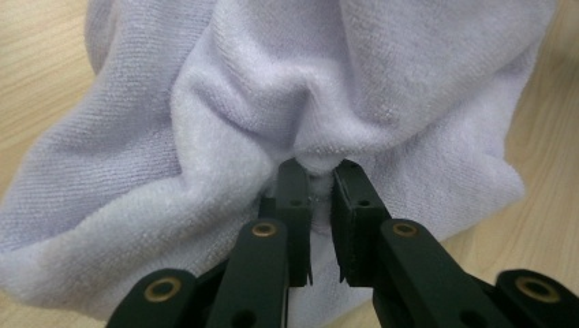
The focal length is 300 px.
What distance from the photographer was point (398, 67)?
0.08 meters

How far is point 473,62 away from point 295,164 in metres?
0.06

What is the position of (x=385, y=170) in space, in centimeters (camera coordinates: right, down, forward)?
(3.6, 0.2, 11.1)

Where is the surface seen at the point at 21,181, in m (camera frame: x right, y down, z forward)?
(-0.074, 0.005, 0.081)

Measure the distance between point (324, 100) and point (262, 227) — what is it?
0.04m

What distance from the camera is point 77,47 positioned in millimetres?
155

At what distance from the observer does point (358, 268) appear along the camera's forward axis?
3.07 inches

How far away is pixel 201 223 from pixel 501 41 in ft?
0.35

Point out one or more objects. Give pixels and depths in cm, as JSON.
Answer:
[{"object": "towel", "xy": [376, 89], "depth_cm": 8.5}]

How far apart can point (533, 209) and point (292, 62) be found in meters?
0.17

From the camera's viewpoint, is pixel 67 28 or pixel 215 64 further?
pixel 67 28

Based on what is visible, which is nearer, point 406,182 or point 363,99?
point 363,99

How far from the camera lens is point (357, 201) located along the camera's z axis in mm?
78

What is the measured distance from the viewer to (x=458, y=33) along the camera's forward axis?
86 mm

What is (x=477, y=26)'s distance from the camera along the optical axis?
8.7 centimetres

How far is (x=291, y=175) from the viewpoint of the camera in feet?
0.30

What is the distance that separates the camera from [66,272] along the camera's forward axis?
0.08 meters

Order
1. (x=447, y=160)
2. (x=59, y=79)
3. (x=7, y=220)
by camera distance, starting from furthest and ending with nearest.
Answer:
(x=59, y=79)
(x=447, y=160)
(x=7, y=220)
